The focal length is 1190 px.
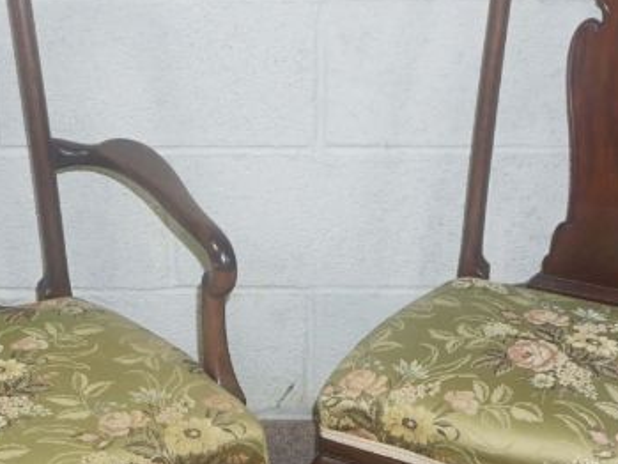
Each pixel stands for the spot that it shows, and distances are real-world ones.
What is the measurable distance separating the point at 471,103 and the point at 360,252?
0.33m

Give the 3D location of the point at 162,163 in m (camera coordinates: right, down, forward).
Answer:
(-0.21, -0.10, 1.73)

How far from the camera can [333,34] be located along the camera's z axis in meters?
2.01

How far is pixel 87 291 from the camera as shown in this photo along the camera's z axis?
2215 mm

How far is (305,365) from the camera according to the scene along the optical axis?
228 cm

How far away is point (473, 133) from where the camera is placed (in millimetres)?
1870

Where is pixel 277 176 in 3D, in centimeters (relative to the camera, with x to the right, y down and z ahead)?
(-6, -10, 212)

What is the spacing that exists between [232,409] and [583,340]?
0.50 m

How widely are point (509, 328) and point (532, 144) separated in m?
0.52

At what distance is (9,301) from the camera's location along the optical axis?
2.23 m

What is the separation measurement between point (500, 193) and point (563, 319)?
476mm

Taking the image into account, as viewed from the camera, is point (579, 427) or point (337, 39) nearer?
point (579, 427)

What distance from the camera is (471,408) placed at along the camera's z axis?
151 cm

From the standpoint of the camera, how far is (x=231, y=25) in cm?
201

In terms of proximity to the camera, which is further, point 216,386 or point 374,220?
point 374,220

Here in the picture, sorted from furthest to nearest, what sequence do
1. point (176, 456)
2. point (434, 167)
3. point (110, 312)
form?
point (434, 167)
point (110, 312)
point (176, 456)

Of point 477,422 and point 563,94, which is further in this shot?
point 563,94

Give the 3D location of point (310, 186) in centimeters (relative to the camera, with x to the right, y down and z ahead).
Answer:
(0, -8, 213)

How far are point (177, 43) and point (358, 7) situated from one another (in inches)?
12.0

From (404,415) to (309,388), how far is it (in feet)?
2.56

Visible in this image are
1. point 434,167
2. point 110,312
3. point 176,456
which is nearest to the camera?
point 176,456

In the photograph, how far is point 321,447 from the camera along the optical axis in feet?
5.32

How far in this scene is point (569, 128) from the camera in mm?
1866
